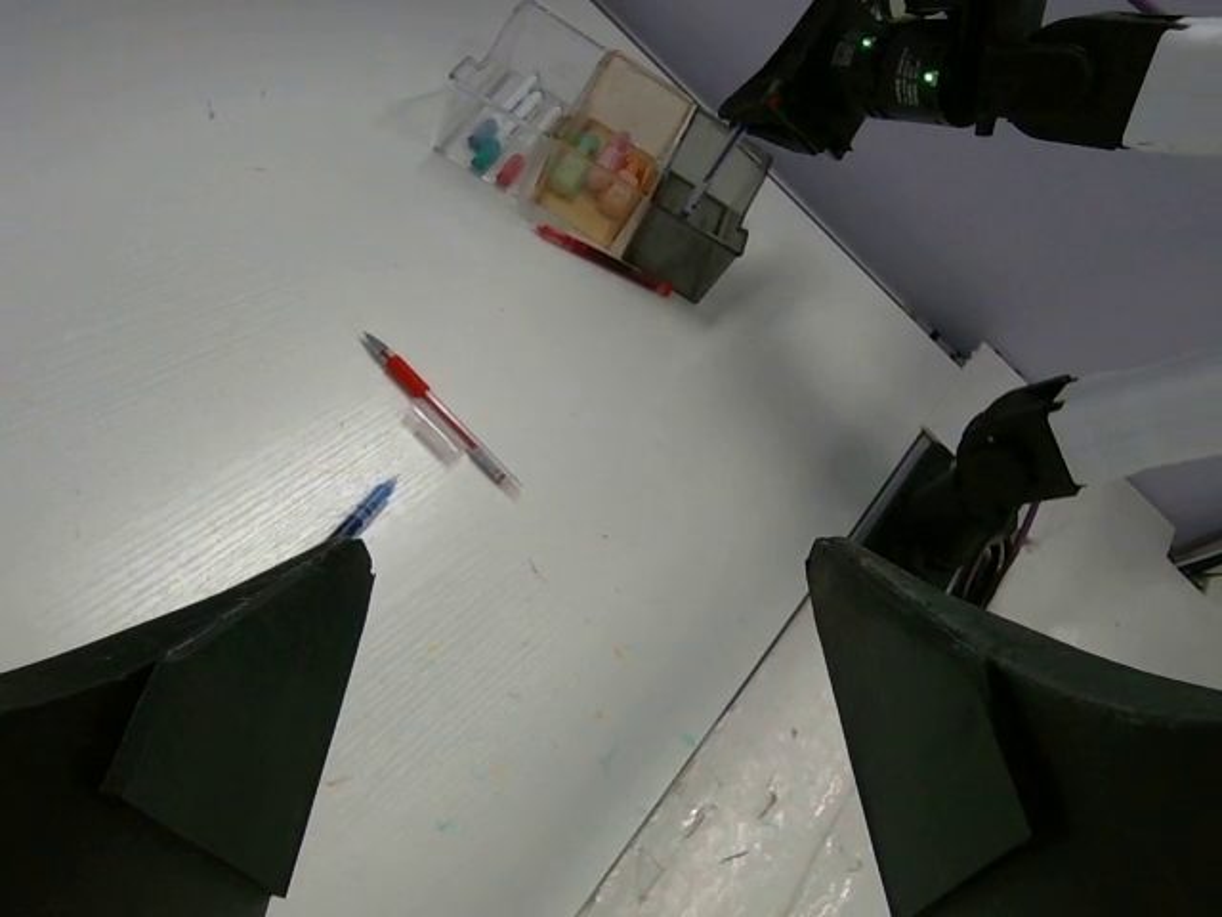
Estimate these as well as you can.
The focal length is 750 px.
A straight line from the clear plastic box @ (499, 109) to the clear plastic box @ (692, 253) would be 0.189 m long.
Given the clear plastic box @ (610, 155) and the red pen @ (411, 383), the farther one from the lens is the clear plastic box.
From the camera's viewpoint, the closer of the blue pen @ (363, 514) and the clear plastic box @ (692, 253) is the blue pen.
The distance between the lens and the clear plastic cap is 0.447 m.
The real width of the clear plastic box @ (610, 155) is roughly 0.089 m.
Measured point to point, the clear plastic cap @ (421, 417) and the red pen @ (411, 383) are 0.022 m apart.
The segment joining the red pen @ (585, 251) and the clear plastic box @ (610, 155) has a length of 0.103 m.
